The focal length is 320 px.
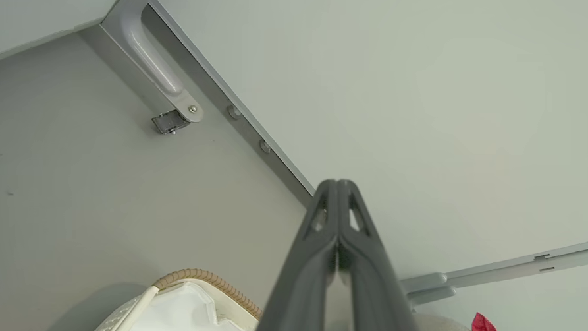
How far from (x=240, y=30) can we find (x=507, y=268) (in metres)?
0.859

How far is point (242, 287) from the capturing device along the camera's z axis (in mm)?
626

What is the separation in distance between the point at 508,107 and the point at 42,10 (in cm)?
69.1

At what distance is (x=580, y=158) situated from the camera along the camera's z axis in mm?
545

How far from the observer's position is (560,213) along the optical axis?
24.89 inches

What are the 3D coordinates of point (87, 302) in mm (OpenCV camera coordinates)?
(-273, 183, 441)

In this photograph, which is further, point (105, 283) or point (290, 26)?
point (290, 26)

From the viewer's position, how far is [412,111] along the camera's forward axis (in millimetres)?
598

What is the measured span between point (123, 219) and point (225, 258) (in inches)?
7.68

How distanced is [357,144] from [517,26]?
0.348 metres

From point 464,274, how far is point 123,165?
0.855 meters

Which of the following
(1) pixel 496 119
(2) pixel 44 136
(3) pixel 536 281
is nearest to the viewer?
(2) pixel 44 136

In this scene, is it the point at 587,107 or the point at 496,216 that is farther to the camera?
the point at 496,216

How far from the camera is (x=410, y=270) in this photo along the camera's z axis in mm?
876

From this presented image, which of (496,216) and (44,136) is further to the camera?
(496,216)

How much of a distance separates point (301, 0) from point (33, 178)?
475mm

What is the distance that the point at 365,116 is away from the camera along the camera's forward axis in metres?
0.634

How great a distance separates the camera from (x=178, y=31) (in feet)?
2.121

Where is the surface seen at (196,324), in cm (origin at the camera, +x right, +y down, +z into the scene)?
(-13.4, 22.1, 45.2)

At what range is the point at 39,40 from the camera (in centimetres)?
43.8

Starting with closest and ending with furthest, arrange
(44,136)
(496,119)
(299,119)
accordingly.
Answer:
(44,136), (496,119), (299,119)

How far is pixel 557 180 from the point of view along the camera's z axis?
589 millimetres

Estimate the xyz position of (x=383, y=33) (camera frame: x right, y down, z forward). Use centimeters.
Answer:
(15.3, -22.5, 53.0)
